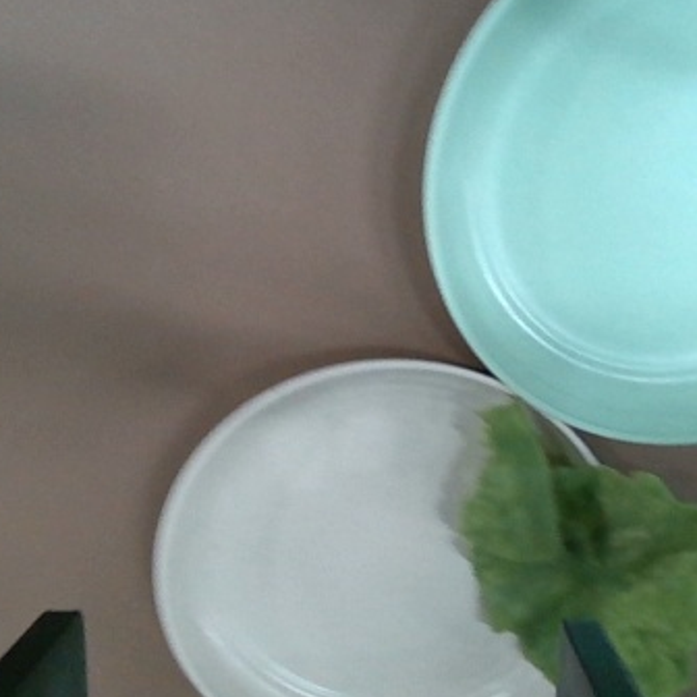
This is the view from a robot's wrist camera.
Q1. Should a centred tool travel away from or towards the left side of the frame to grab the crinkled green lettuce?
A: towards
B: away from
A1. B

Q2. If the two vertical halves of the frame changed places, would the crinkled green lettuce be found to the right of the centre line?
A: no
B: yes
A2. A

